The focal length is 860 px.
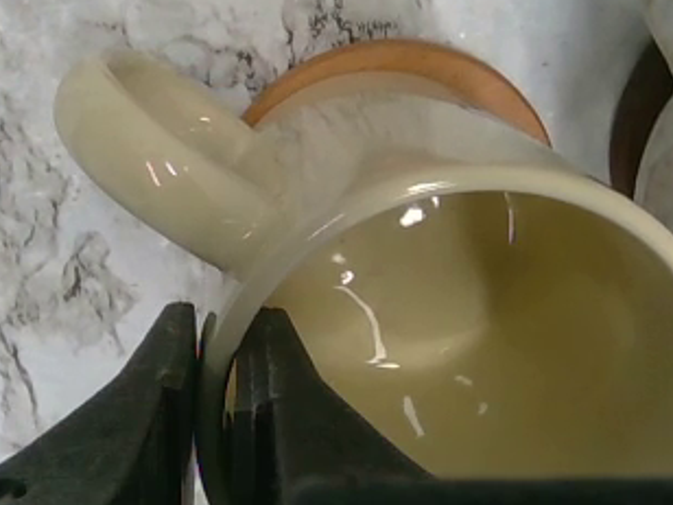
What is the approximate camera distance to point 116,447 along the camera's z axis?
0.085m

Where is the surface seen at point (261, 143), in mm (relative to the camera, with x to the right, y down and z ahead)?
(-14, -20, 155)

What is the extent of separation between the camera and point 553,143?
0.751 ft

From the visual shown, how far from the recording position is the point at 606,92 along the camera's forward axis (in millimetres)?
225

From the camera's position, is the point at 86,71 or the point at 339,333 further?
the point at 339,333

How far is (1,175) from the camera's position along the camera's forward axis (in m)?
0.209

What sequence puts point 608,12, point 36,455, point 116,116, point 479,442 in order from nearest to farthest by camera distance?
point 36,455 < point 116,116 < point 479,442 < point 608,12

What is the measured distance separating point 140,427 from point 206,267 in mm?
140

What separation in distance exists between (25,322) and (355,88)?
110mm

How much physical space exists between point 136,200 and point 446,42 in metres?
0.106

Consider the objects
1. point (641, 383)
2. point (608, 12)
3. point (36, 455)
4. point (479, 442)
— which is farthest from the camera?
point (608, 12)

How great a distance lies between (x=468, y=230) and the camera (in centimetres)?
18.3

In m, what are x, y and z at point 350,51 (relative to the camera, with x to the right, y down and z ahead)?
(0.003, -0.048, 0.204)

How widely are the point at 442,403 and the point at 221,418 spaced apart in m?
0.078

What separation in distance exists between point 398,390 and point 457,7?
0.304ft

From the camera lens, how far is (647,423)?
0.158 meters

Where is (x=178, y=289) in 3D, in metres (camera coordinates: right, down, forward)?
(-0.043, 0.010, 0.229)

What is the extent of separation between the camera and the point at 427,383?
189 mm

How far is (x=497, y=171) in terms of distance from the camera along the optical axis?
0.128 meters

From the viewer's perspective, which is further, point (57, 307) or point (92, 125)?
point (57, 307)

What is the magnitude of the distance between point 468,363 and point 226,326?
3.14 inches

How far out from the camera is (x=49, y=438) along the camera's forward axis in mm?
88

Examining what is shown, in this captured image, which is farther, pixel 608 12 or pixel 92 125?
pixel 608 12
